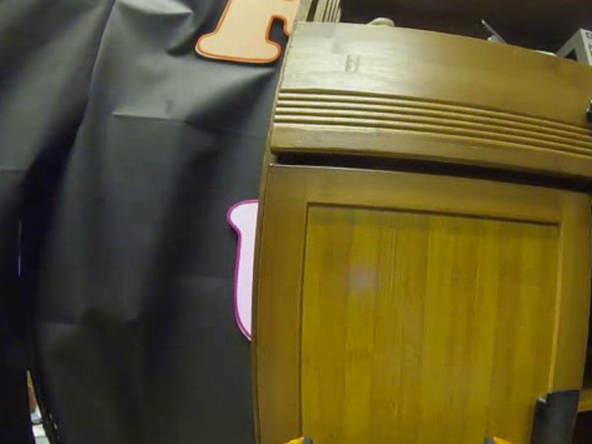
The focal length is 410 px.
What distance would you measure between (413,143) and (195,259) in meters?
0.49

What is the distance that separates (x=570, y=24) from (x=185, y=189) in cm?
82.8

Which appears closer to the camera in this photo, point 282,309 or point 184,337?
point 282,309

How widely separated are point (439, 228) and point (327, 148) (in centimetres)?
10.5

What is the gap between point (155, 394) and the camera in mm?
622

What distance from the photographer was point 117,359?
582 millimetres

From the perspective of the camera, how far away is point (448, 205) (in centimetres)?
27.4

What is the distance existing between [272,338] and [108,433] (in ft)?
1.73

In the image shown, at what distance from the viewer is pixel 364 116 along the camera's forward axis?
291 millimetres

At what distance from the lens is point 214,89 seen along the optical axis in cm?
69.4

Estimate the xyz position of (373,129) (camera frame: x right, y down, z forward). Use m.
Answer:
(0.055, -0.079, 0.288)

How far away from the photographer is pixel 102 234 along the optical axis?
23.11 inches

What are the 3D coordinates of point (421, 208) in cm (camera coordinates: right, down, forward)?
(8.9, -1.2, 27.6)

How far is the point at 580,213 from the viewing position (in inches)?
10.29

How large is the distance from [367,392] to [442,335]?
0.235 ft

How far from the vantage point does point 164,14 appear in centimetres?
68.1

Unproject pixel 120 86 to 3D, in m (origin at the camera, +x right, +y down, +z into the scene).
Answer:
(-0.323, -0.269, 0.625)

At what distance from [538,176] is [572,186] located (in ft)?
0.11

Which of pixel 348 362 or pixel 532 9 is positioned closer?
pixel 348 362

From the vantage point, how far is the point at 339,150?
287 millimetres

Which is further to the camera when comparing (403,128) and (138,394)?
(138,394)
